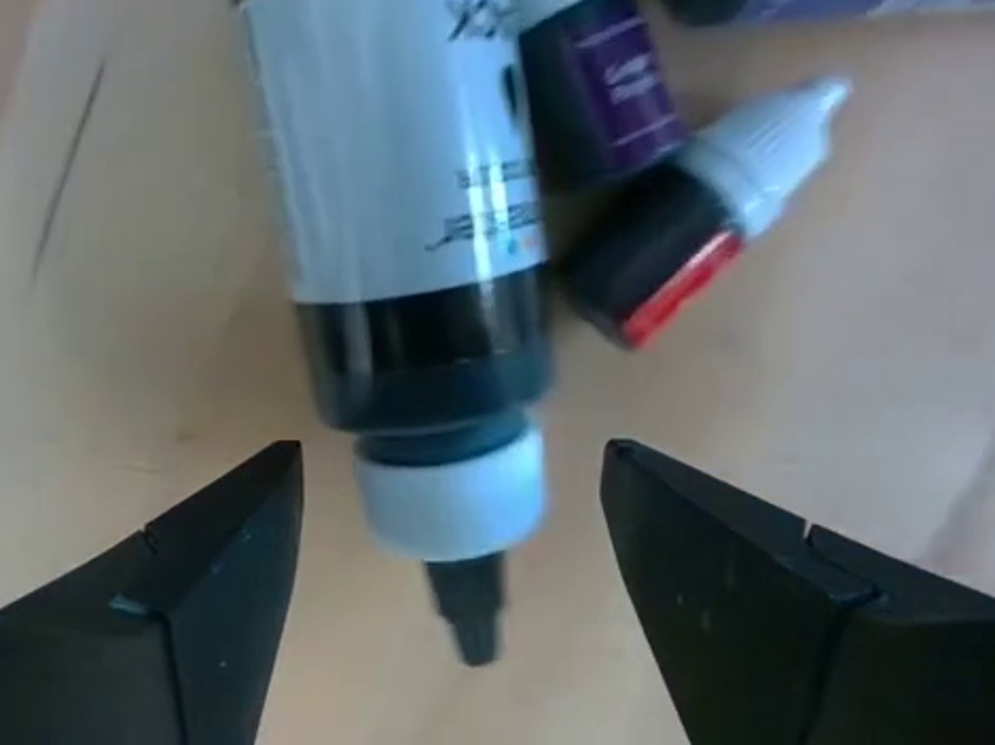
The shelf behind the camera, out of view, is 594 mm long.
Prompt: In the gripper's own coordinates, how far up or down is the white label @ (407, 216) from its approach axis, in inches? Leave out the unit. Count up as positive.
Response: 1.7

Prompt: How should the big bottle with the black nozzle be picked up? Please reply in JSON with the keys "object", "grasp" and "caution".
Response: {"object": "large bottle with a black nozzle", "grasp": "close the jaws across the sides of the white collar or the bottle body", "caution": "avoid squeezing hard or pulling on the nozzle, as the liquid could leak"}

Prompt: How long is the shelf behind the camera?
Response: The shelf behind the camera is 594 mm long.

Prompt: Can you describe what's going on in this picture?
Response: A gripper with two dark jaws is positioned over a large bottle of dark liquid with a white label, a white collar and a black nozzle. Beside it lie smaller dark bottles, one with a purple label and one with a white pointed cap and a red patch. The view is a bit blurry.

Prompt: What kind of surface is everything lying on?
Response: A light, wood-toned surface

